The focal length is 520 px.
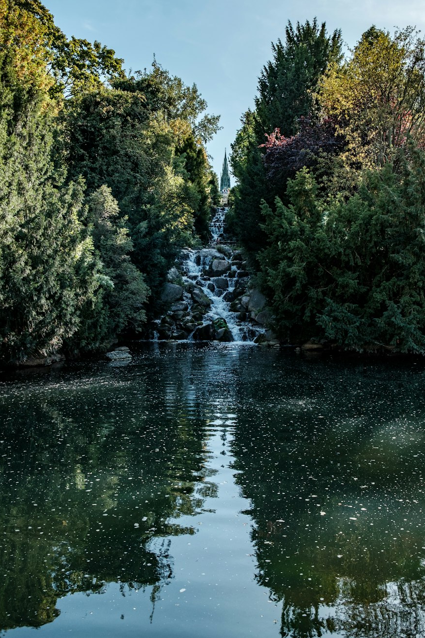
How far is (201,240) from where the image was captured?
4241 cm

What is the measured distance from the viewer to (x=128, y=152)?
91.1 feet

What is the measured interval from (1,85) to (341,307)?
50.0ft

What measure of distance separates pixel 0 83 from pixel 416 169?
1573 cm

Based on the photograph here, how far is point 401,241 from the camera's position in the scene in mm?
21248

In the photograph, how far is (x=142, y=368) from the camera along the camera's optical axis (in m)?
18.6

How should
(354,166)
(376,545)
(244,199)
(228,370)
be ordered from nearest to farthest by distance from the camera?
(376,545) < (228,370) < (354,166) < (244,199)

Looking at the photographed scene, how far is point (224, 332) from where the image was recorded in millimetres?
27246

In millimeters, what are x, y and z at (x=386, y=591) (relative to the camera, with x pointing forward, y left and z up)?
(4773, -1588, -2487)

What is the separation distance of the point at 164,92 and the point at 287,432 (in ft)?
83.7

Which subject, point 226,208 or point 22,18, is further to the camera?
point 226,208

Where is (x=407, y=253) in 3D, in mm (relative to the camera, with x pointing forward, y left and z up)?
(20741, -7855, 2651)

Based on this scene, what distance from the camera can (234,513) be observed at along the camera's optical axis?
21.5 feet

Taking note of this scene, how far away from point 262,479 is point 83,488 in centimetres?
258

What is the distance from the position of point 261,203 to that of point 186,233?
207 inches

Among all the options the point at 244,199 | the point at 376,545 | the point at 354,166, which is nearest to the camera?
the point at 376,545

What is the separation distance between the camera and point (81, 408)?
12.4 metres

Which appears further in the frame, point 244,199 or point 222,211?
point 222,211

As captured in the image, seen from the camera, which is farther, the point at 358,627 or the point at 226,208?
the point at 226,208

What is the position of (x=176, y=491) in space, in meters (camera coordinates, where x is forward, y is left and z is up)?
(7.25, 0.49, -2.39)

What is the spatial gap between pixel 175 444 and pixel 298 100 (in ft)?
94.4

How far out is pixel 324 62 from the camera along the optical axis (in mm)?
35180

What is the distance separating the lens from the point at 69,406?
12.6 meters
